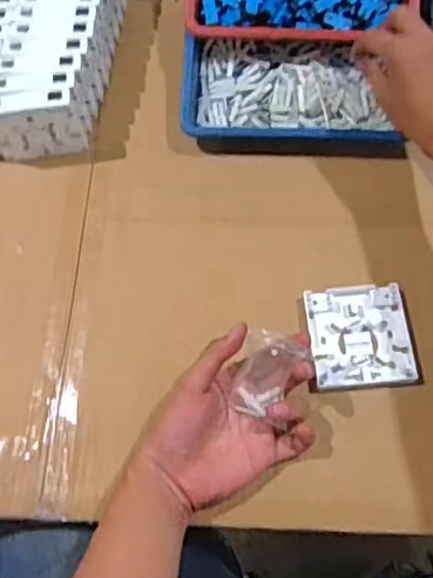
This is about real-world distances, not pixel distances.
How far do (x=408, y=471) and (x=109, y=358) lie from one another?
10.74 inches

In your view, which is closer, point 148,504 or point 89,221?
point 148,504

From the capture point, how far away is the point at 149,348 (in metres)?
0.61

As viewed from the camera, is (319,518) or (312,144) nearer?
(319,518)

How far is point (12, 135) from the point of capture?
63.9 centimetres

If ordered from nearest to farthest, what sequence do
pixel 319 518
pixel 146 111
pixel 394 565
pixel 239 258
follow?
pixel 319 518 < pixel 239 258 < pixel 146 111 < pixel 394 565

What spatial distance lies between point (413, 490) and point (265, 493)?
0.12m

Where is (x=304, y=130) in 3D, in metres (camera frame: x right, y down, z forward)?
(0.090, -0.161, 0.649)

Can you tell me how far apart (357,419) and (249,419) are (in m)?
0.10

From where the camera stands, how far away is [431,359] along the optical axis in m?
0.59

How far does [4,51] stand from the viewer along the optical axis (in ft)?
2.05

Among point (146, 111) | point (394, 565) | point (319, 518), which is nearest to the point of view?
point (319, 518)

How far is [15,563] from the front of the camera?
0.59m

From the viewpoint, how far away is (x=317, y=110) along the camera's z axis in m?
0.65

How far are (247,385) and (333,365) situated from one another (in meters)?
0.08

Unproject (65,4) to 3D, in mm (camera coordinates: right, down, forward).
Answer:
(-157, -293, 640)

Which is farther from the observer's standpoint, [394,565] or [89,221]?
[394,565]

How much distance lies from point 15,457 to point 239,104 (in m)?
0.39

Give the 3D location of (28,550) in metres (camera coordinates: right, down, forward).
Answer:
(-0.157, 0.216, 0.589)

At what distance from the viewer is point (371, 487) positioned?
56.4cm

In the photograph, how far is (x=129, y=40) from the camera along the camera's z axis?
728 mm

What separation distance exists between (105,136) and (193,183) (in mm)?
117

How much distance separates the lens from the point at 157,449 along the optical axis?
1.734ft
